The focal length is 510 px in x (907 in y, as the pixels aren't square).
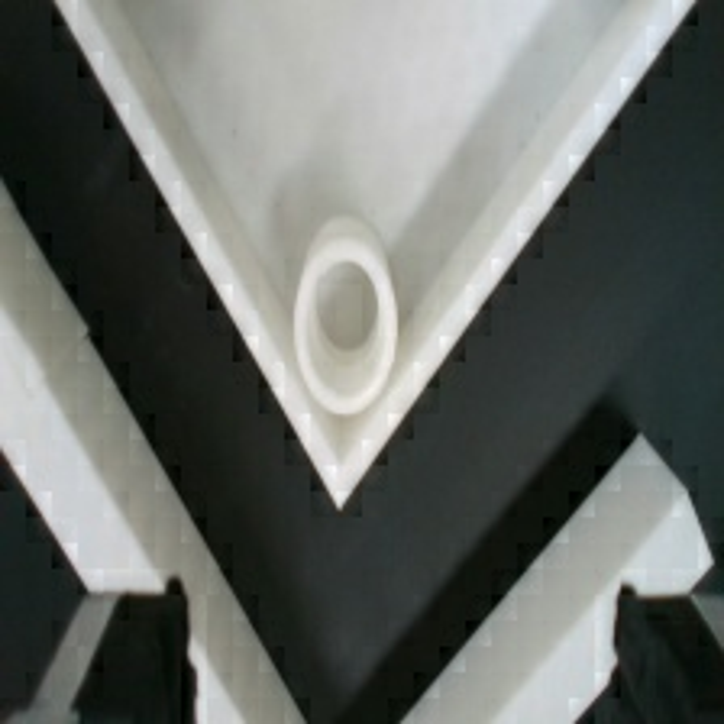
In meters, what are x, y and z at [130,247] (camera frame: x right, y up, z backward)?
(-0.083, 0.021, -0.180)

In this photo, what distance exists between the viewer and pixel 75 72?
6.66 inches

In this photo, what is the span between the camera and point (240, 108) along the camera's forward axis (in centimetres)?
17.2

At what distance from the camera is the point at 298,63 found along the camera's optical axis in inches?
6.72

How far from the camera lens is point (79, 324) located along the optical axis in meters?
0.181

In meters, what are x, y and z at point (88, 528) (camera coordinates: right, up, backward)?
(-0.091, -0.032, -0.168)

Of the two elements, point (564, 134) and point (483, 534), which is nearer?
point (564, 134)

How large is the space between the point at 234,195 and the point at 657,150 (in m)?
0.150

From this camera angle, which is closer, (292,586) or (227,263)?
(227,263)

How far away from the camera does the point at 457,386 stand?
19.3 centimetres

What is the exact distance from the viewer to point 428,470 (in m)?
0.199

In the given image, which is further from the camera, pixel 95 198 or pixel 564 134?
pixel 95 198

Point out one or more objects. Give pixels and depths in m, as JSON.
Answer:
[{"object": "round socket", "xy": [347, 318], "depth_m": 0.184}]

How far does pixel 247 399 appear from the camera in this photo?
19.1 centimetres

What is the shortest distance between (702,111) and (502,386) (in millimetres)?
89

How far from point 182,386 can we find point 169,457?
0.017m

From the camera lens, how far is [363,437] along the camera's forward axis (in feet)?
0.531
